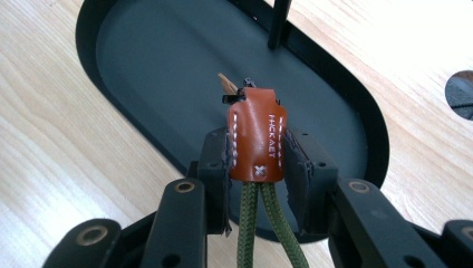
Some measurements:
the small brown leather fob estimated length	1.5 inches
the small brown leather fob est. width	0.8 inches
